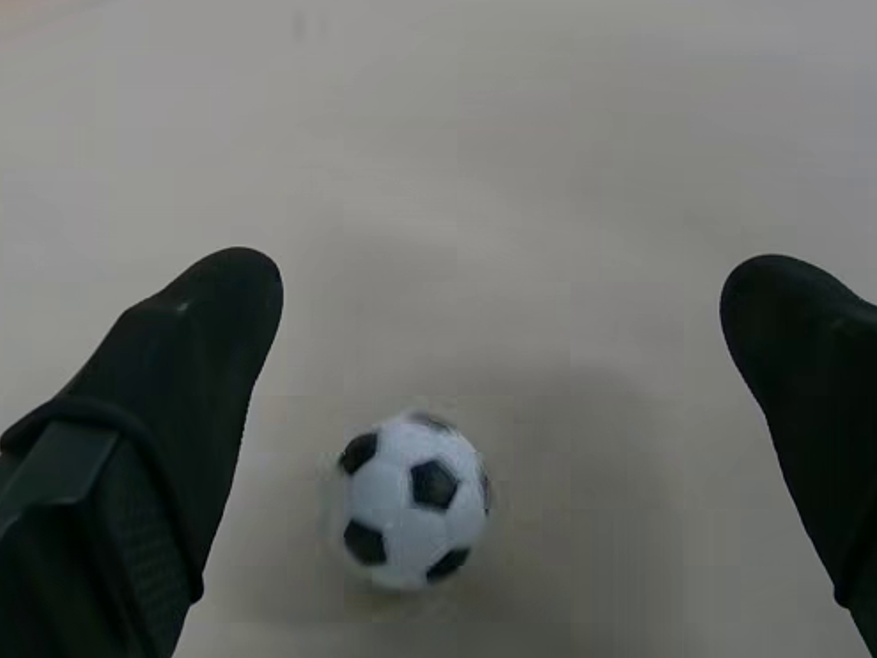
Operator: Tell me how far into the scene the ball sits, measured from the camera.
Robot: 94 millimetres
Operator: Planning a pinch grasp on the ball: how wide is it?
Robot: 23 millimetres
